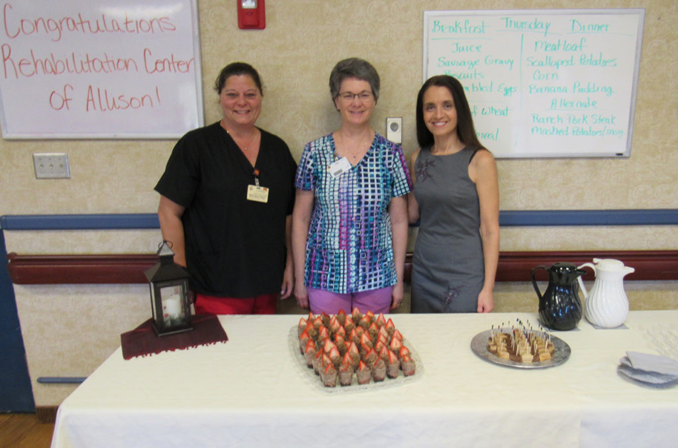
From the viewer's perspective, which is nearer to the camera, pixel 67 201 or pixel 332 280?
pixel 332 280

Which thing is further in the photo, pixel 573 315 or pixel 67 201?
pixel 67 201

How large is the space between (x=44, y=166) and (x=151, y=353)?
1271mm

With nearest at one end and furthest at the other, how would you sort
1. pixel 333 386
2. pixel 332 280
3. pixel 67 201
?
pixel 333 386
pixel 332 280
pixel 67 201

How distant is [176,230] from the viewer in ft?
5.80

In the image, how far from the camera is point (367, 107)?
5.57 feet

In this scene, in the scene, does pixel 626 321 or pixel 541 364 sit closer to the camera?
pixel 541 364

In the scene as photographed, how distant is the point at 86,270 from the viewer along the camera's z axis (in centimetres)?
209

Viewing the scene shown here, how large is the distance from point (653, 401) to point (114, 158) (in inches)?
85.5

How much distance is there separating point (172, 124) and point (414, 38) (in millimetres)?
1150

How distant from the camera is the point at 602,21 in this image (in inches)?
76.5

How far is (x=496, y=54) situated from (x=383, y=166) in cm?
77

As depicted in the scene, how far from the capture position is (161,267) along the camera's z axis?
1375 millimetres

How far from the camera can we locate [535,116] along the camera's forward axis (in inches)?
79.4

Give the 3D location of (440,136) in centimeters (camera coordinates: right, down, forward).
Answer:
(41, -36, 179)

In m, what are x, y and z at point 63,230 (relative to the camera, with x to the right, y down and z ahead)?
(-1.31, 0.03, 2.11)

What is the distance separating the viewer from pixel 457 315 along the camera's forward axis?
1562 millimetres

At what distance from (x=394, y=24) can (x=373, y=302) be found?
1.20m

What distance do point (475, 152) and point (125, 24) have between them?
1.58m

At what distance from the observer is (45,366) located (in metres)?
2.22

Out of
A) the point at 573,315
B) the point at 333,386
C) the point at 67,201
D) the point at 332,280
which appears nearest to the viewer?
the point at 333,386

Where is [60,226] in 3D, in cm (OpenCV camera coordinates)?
(-131, 1, 208)

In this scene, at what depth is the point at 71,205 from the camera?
6.86ft
